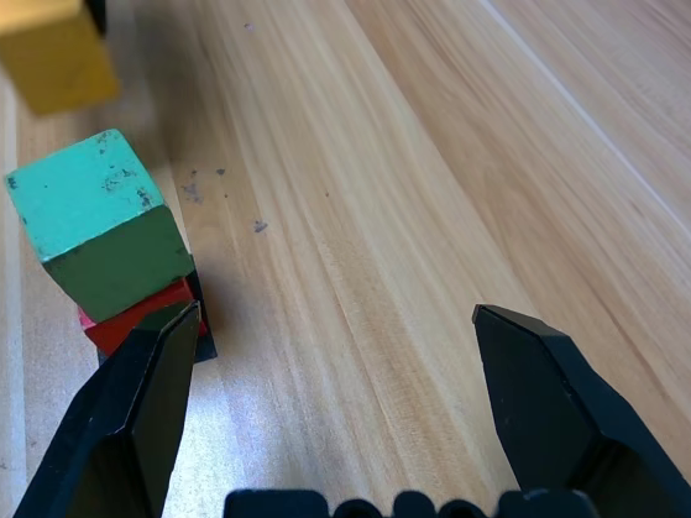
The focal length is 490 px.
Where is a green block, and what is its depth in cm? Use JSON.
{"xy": [95, 215], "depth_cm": 14.7}
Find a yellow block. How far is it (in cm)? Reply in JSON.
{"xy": [46, 42], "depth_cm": 20.0}
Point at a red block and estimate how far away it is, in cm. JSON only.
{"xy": [109, 333], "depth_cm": 17.8}
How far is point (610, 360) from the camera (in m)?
0.20
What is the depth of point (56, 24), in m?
0.20
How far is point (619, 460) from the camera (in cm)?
7.8
